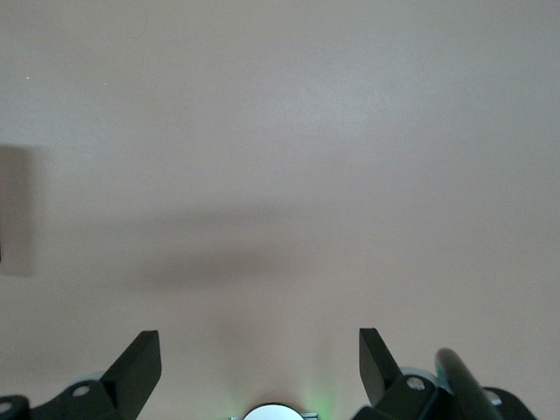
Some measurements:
What's the as-the-crow-flies distance from the point at (227, 401) to the point at (466, 134)? In meters, please. Format: JSON
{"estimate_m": 0.71}

Give me the depth of the point at (227, 401). In meters, please. Format: JSON
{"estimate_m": 0.72}

Give the depth of the point at (393, 144) relative to the camera. In meters, please. Format: JSON
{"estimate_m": 0.61}

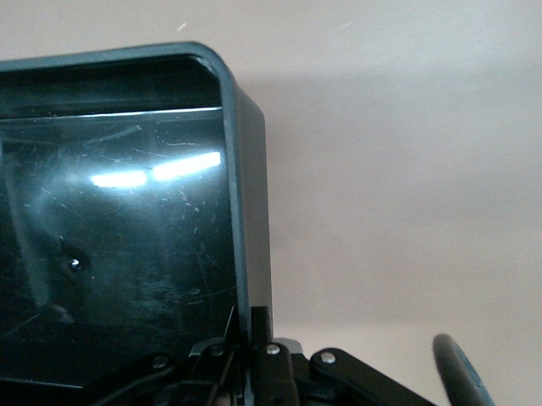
What's the as-the-crow-flies distance from the point at (30, 19) to the point at (6, 150)? In meters, please. Format: JSON
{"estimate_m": 0.14}

Give me the depth of the point at (6, 150). In meters, please. Format: JSON
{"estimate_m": 0.23}

Give the depth of the point at (197, 322) relative to the camera. In meters, please. Format: JSON
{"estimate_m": 0.24}

